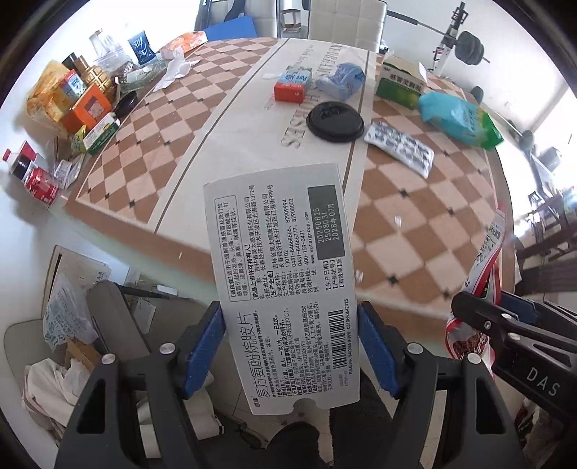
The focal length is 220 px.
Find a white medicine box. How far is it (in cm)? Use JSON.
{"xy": [284, 274], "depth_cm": 10.7}
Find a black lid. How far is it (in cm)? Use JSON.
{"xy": [335, 117], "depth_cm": 28.9}
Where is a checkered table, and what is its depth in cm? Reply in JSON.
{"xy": [415, 223], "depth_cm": 25.3}
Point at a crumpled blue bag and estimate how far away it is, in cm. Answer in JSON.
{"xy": [341, 79], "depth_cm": 30.0}
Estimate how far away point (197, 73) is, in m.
0.377
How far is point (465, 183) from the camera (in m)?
0.270
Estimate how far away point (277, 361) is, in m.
0.111
